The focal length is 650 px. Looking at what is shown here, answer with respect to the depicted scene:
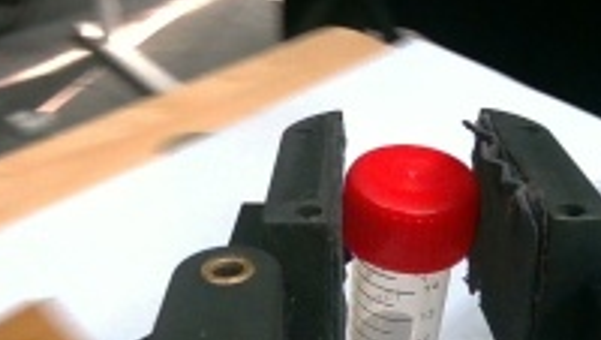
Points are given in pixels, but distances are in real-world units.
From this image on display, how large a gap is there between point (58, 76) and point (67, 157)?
132.2cm

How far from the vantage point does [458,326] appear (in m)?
0.343

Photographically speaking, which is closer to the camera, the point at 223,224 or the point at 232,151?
the point at 223,224

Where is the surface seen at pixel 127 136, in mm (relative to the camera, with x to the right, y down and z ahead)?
(-131, -26, 508)

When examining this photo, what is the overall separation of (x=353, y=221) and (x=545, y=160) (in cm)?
2.9

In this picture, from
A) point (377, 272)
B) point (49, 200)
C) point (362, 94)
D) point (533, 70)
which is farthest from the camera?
point (533, 70)

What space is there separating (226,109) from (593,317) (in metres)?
0.480

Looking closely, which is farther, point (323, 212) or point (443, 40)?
point (443, 40)

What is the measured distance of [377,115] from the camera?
50.4 cm

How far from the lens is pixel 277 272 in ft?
0.225

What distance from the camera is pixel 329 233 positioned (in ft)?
0.243

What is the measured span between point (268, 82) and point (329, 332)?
0.510m

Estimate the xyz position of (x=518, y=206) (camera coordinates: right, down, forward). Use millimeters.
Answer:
(27, 4, 80)

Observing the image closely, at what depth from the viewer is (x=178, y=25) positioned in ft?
6.390

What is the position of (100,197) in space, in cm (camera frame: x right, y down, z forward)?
(-12.5, 1.7, 42.1)

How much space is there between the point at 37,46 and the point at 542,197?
76.31 inches

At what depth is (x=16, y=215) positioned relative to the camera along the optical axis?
0.436 m

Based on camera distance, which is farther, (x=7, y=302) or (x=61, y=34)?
(x=61, y=34)

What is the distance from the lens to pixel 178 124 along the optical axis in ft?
1.714

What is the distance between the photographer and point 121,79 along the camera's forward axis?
170.4 cm

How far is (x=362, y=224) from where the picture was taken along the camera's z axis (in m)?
0.096

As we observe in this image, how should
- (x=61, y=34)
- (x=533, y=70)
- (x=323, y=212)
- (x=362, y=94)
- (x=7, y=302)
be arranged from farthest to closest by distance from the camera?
(x=61, y=34) > (x=533, y=70) > (x=362, y=94) > (x=7, y=302) > (x=323, y=212)

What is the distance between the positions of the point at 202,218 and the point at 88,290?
7.9 centimetres
